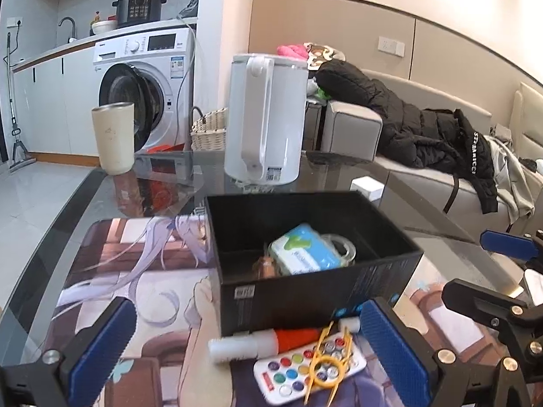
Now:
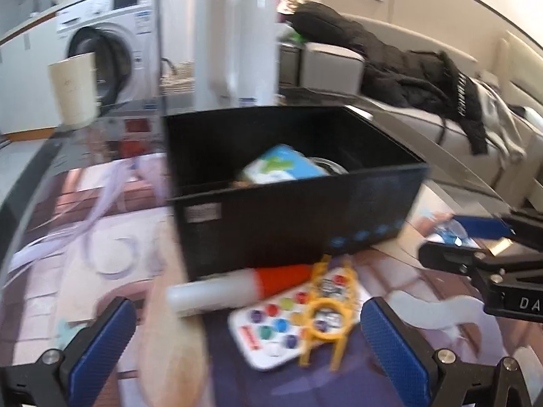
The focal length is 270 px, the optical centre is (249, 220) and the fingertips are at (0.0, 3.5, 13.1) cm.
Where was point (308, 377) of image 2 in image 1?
out of view
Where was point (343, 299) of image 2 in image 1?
[340, 357]
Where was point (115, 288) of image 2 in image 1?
[159, 334]
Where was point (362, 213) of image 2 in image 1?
[364, 291]
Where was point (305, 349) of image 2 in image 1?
[308, 392]
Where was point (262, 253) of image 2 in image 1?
[282, 319]
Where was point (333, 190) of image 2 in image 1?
[342, 277]
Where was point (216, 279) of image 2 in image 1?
[245, 336]
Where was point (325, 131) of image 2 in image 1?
[341, 213]
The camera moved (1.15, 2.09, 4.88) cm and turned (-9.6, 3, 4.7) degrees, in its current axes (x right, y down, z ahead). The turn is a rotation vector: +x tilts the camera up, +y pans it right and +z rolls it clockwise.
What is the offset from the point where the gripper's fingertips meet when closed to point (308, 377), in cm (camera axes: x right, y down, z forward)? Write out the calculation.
In image 1: out of view, so can't triangulate
Depth: about 12.3 cm
Right of the camera: about 3.1 cm
Down from the camera: about 8.3 cm
Offset = (right, down, depth) - fingertips = (3.1, 8.3, 12.3) - (0.0, 3.5, 13.1) = (3.1, 4.8, -0.8) cm
If I closed now, would that point be between the fingertips? no
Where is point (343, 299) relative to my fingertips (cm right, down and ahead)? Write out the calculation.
In image 1: (340, 357)
Lens distortion: too large to triangulate
Depth: about 15.1 cm
Right of the camera: about 5.6 cm
Down from the camera: about 4.8 cm
Offset = (right, down, depth) - fingertips = (5.6, 4.8, 15.1) - (0.0, 3.5, 13.1) = (5.6, 1.3, 2.0) cm
If I closed now, would that point be between the fingertips? no
